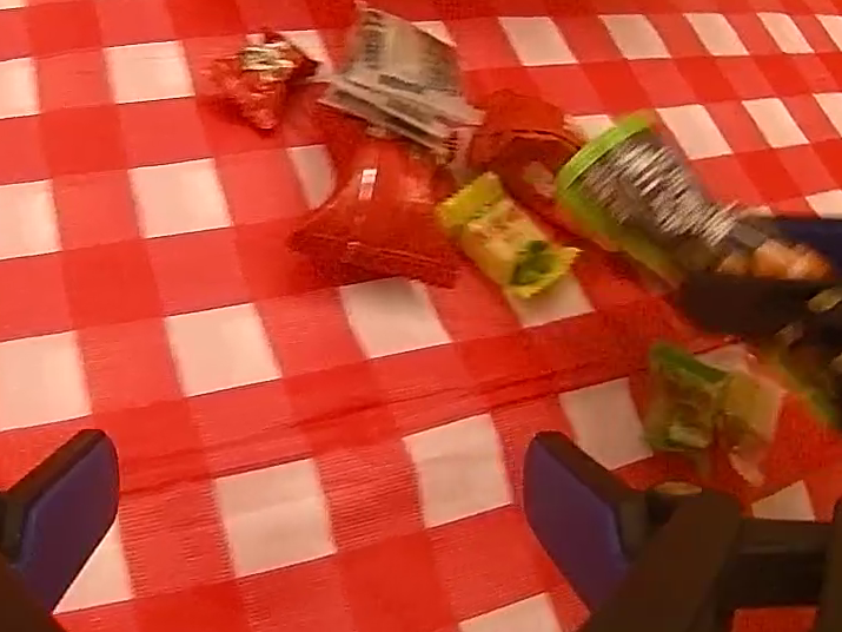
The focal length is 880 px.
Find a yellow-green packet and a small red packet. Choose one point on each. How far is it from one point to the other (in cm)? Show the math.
Yellow-green packet: pixel (505, 242), depth ≈ 28.6 cm
Small red packet: pixel (258, 77), depth ≈ 30.0 cm
Offset in the image plane ≈ 10.0 cm
Depth offset = 30.0 - 28.6 = 1.4 cm
Distance = √(offset in the image plane² + depth offset²) = √(10.0² + 1.4²) = 10.1 cm
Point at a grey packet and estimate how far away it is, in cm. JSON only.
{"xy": [393, 77], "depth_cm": 26.6}
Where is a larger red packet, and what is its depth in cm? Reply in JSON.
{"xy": [376, 218], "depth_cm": 26.1}
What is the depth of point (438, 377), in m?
0.261
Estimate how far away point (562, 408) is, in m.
0.262
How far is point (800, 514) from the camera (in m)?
0.258
